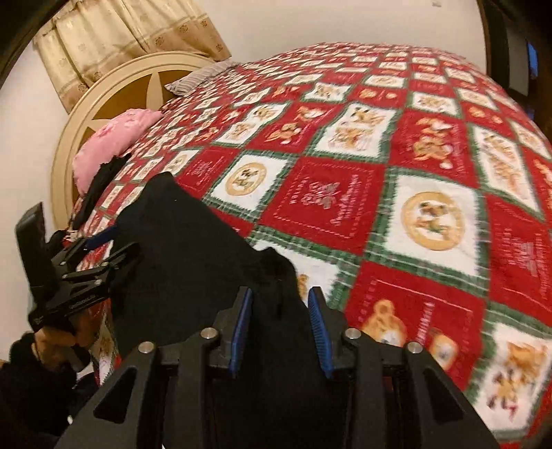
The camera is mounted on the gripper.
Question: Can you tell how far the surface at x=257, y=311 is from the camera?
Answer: 124 millimeters

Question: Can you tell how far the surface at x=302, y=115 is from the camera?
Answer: 281 millimeters

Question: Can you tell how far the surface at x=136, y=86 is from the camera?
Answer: 973 millimeters

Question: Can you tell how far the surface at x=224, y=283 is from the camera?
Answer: 145 millimeters

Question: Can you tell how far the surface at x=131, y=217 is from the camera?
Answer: 235 millimeters

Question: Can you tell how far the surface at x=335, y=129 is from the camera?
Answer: 232 millimeters

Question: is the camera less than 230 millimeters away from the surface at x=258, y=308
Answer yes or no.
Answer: yes

